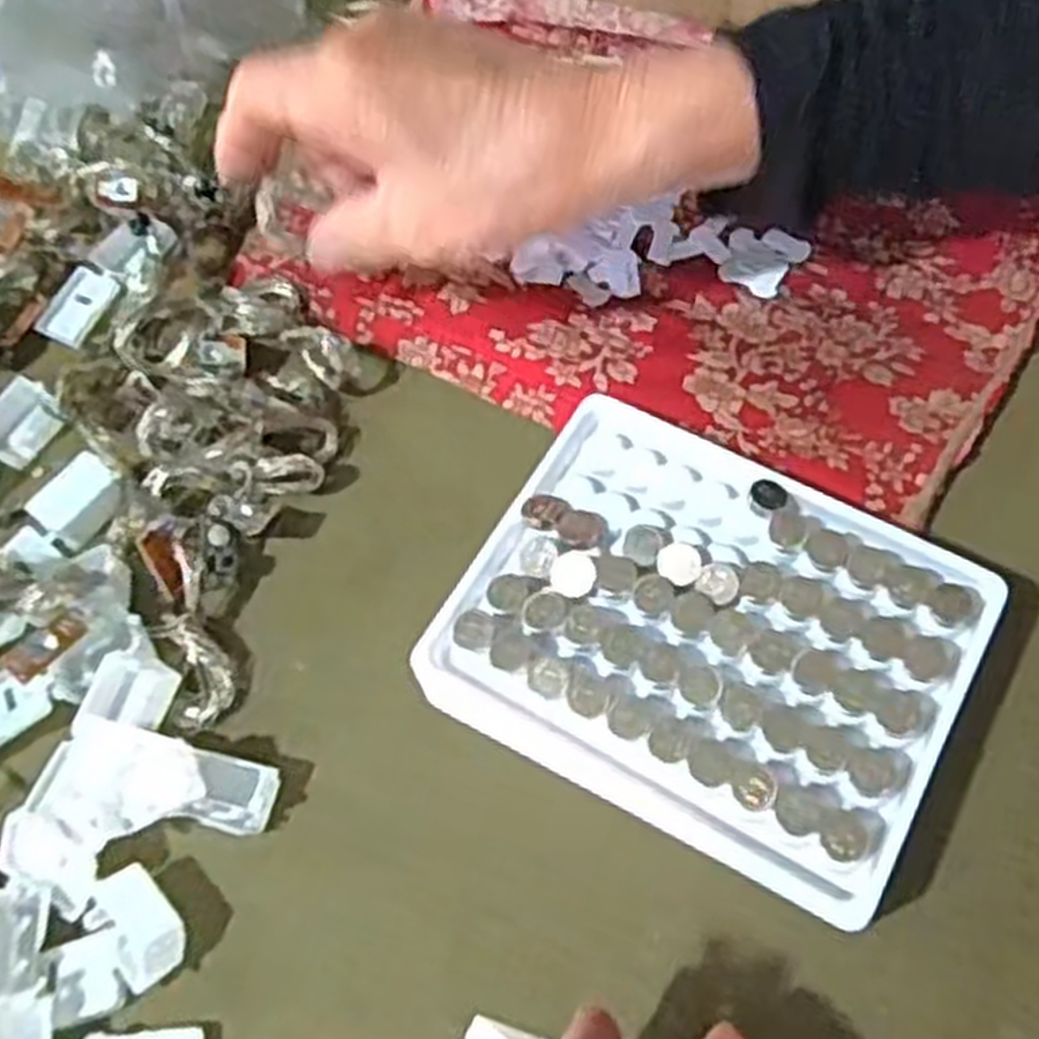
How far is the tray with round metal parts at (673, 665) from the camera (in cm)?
29.2
